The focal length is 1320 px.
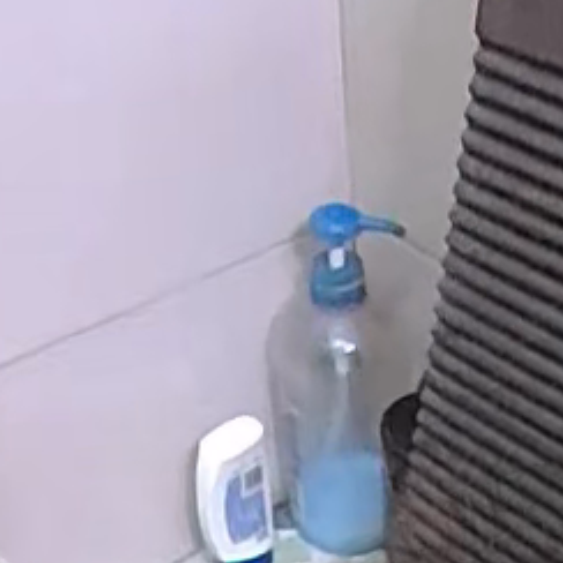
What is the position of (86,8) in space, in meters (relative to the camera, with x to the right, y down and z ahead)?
(-0.112, -0.158, 0.777)

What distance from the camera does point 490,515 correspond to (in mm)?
693

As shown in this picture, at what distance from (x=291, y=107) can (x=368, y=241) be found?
190 millimetres

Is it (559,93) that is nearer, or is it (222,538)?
(559,93)

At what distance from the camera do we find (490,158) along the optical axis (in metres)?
0.628

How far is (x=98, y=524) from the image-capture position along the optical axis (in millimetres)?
898

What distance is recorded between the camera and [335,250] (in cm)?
81.1

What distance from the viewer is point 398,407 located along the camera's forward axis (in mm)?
853

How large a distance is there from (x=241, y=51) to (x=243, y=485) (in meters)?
0.306

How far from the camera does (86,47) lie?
819 millimetres

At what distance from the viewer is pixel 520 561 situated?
0.691 meters

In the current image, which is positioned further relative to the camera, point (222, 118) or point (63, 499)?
point (222, 118)

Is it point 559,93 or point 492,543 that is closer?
point 559,93

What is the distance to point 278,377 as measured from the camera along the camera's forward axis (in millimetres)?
858

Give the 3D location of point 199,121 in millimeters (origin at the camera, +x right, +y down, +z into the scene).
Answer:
(-62, -122, 1018)

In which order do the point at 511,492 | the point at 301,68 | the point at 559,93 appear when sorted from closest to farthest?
the point at 559,93
the point at 511,492
the point at 301,68

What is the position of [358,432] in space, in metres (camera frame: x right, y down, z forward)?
(0.053, 0.103, 0.899)

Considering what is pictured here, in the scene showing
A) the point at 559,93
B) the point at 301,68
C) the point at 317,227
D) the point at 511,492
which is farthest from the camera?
the point at 301,68

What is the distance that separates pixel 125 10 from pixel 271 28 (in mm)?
134

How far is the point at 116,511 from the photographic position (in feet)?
2.919

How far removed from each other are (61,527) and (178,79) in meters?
0.320

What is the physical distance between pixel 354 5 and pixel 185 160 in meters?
0.204

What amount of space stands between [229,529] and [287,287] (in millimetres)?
170
